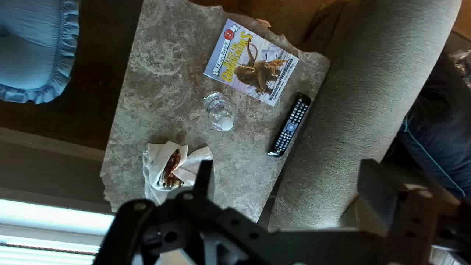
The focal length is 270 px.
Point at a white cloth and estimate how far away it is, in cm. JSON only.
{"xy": [157, 153], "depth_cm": 74.6}
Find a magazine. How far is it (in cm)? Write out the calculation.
Pixel: (251, 64)
Endpoints: (215, 46), (287, 81)
Size in the image = √((287 − 215)² + (81 − 46)²) = 80 px
True size ≈ 22.7 cm
Depth = focal length × true size / size in the image = 270 × 22.7 / 80 = 76.6 cm
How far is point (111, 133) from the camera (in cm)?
73.9
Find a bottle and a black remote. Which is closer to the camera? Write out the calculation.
Bottle: at (218, 104), depth ≈ 72.1 cm
Black remote: at (301, 103), depth ≈ 81.3 cm
Comparison: 72.1 < 81.3
Closer to the camera: bottle
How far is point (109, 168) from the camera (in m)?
0.773
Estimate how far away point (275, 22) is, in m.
1.349
